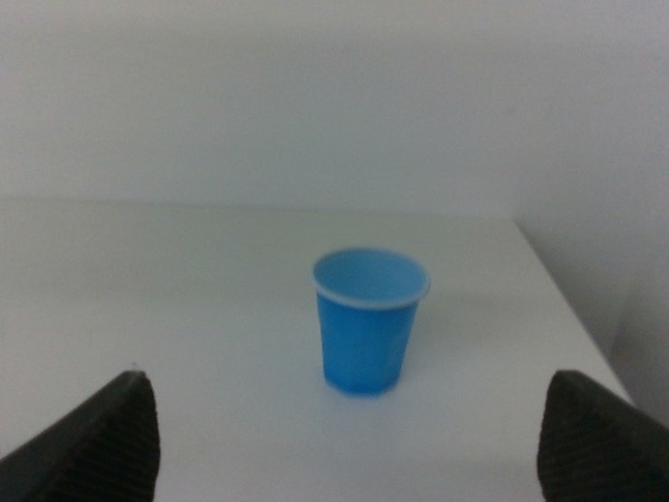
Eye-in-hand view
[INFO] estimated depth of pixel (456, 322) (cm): 47.4
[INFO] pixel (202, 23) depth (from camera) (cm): 56.1
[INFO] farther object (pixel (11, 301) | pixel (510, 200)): pixel (510, 200)
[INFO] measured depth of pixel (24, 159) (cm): 61.5
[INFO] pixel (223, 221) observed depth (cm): 61.8
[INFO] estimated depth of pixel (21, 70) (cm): 57.5
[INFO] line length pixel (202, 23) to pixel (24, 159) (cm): 22.7
